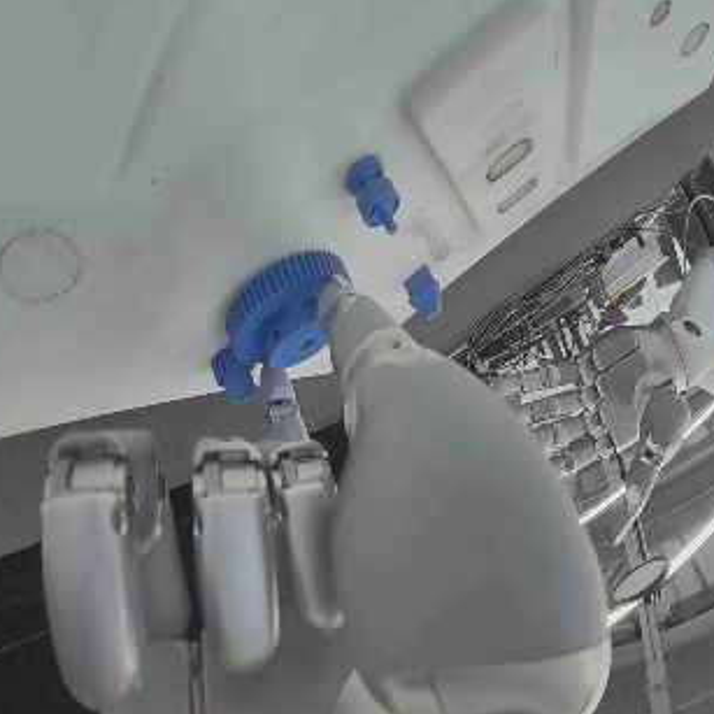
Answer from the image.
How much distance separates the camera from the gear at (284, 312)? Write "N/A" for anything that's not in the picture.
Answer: 0.124 m
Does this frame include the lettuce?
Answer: nope
